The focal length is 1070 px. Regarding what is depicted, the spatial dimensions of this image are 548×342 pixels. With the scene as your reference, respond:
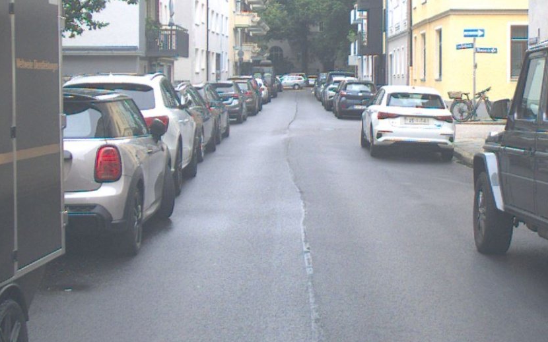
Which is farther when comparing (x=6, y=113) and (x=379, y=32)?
(x=379, y=32)

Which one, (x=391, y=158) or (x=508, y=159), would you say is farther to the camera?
(x=391, y=158)

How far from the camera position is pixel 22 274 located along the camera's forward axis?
505cm

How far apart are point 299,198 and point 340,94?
90.8ft

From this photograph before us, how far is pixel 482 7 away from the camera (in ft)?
130

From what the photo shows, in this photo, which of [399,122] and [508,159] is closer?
[508,159]

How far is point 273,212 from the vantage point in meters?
12.8

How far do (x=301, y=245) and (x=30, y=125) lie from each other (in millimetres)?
5307

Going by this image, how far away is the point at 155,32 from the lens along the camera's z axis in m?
43.7

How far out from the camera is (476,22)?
39.8 metres

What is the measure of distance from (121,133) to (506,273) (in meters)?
3.57

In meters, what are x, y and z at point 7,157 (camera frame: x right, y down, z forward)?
(-1.19, -0.06, 4.86)

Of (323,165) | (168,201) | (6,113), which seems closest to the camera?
(6,113)

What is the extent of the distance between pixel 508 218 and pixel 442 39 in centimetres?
3479

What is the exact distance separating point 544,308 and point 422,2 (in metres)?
42.0

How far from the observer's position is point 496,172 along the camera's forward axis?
32.0 ft

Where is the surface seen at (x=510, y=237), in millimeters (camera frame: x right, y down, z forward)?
(2203, 595, 9917)

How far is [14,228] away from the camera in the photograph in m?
4.91

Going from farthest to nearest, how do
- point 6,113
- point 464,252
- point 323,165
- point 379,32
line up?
point 379,32
point 323,165
point 464,252
point 6,113

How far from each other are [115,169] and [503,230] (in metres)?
3.59

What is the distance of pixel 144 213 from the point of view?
990 cm

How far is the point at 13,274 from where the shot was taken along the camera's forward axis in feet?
16.2

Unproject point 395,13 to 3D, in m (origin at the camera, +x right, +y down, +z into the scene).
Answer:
(6.91, -8.56, 60.11)
